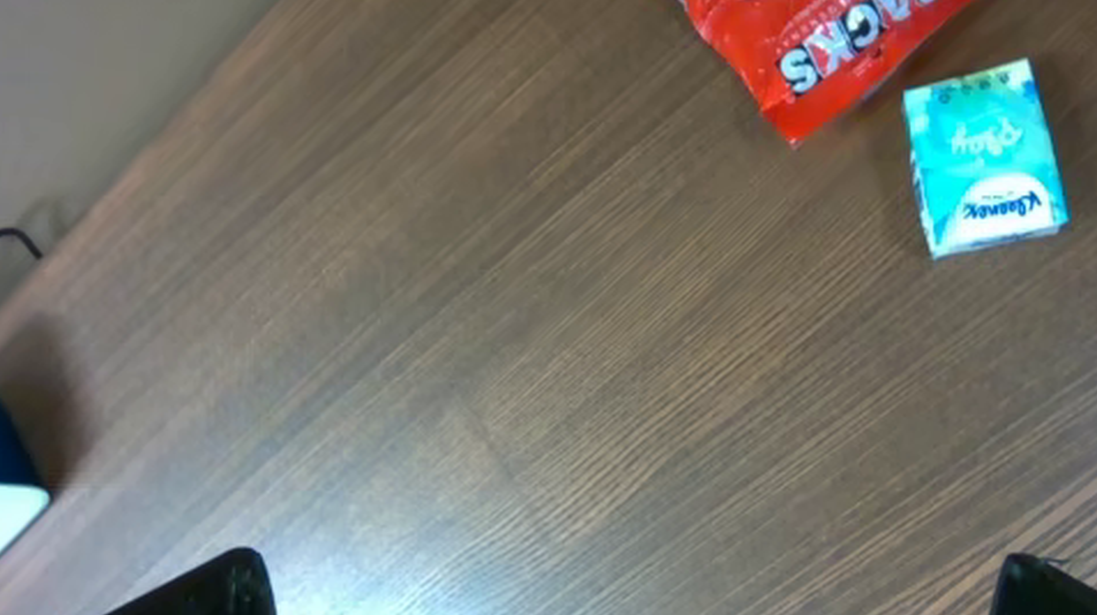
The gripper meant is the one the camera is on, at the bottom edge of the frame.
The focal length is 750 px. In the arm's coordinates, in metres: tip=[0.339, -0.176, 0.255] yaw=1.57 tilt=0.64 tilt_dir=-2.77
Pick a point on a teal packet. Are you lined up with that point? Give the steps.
Teal packet: at (989, 187)
Where the gripper would land if lowered vertically: (783, 475)
Offset right in the picture: about 0.092 m
Offset up in the picture: about 0.122 m
Picture right, in the arm's axes = (cos(yaw), sin(yaw)) = (cos(1.57), sin(1.57)) = (0.001, 1.000)
Picture up, in the arm's axes = (-sin(yaw), cos(yaw)) = (-1.000, 0.001)
Move = offset right * picture right + offset up * picture up = 0.092 * (0.001, 1.000) + 0.122 * (-1.000, 0.001) = (-0.122, 0.092) m
Goal = tip + move = (0.339, -0.176) + (-0.122, 0.092) = (0.217, -0.084) m
Distance to move = sqrt((-0.122)^2 + 0.092^2) = 0.153 m
Lined up (within 0.02 m)? 0.153 >= 0.02, so no
